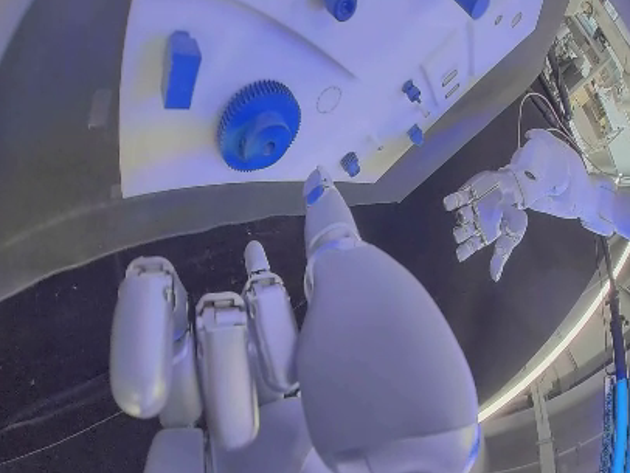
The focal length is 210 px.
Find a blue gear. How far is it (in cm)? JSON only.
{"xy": [259, 123], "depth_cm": 11.3}
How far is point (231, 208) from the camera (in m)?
0.207
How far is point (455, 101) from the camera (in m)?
0.251
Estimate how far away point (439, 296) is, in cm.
93.3
